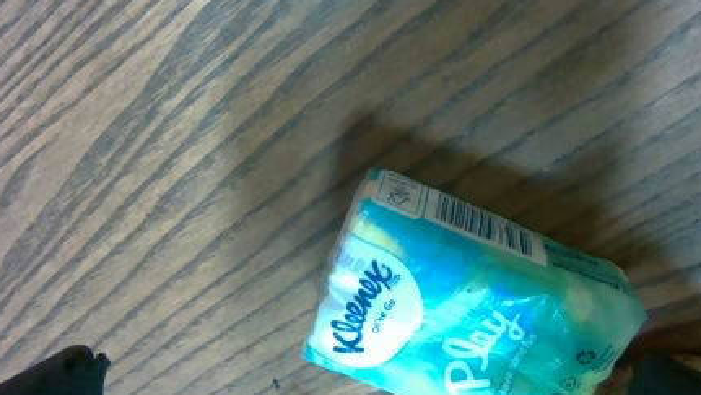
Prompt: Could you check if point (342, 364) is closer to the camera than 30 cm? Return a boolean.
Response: True

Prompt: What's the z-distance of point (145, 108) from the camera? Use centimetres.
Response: 15.3

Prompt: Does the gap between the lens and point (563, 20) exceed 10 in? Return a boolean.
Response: False

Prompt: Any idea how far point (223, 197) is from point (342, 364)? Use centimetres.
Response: 6.0

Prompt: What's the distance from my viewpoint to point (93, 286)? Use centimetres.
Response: 18.5

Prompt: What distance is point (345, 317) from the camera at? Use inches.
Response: 5.3

